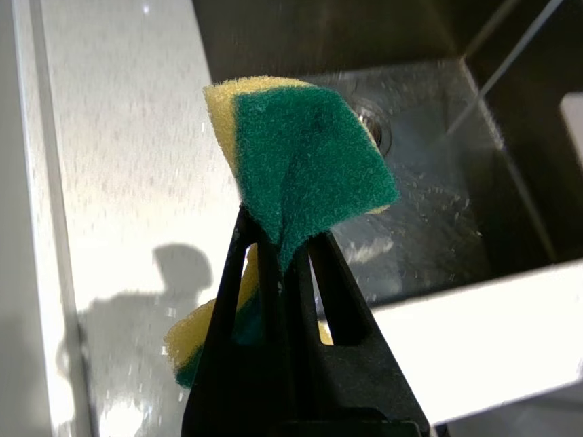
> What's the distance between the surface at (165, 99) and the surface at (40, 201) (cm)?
16.5 centimeters
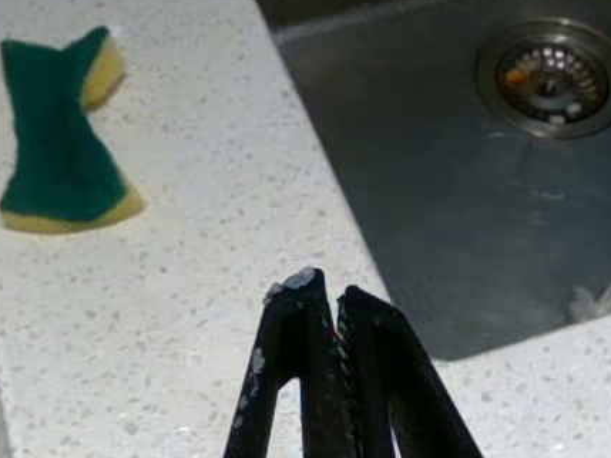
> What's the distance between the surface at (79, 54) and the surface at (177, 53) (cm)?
4.6 centimeters
